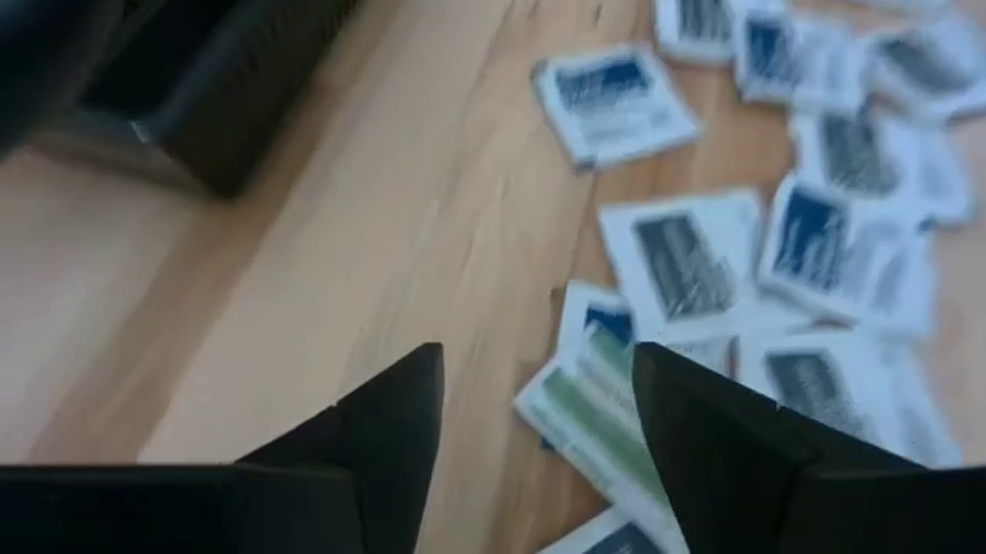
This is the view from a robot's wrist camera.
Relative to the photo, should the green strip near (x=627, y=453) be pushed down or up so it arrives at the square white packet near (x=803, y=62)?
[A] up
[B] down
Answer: A
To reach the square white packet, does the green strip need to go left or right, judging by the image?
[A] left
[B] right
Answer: B
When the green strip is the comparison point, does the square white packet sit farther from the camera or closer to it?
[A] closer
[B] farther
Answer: B
